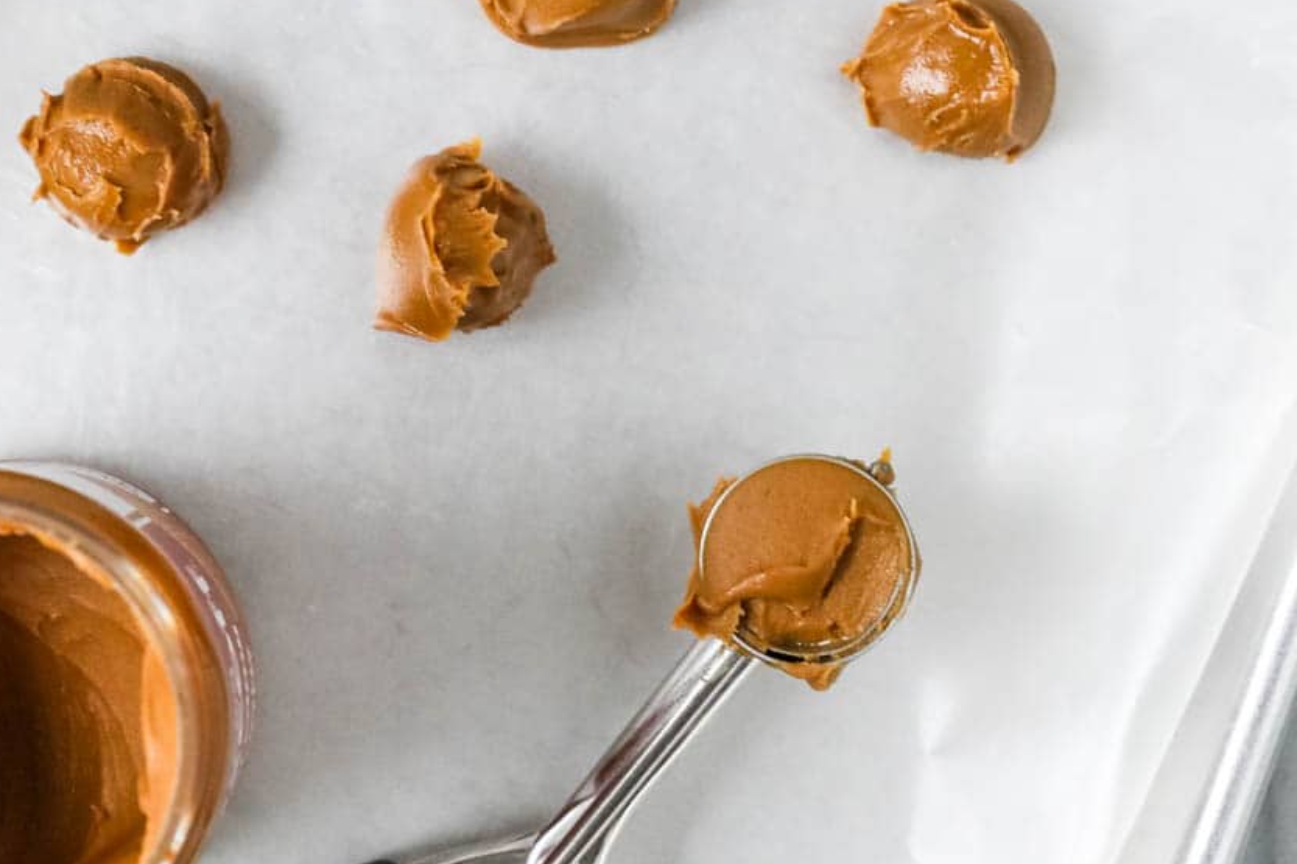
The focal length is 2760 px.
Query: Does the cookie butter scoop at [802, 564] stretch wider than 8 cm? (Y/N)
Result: N
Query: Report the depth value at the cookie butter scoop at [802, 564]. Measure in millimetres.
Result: 393
